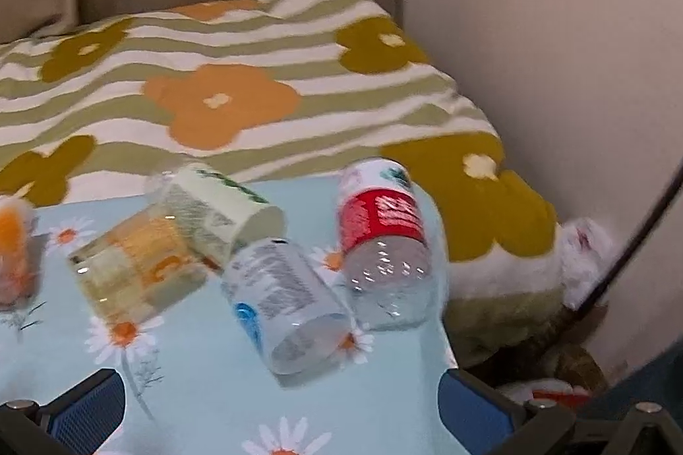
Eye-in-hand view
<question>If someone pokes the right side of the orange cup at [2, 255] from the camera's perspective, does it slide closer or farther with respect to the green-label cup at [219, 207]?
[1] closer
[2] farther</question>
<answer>[2]</answer>
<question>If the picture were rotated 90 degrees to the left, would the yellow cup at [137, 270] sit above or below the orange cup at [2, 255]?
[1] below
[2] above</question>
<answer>[2]</answer>
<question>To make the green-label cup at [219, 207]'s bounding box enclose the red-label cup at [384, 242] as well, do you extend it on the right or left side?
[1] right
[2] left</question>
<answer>[1]</answer>
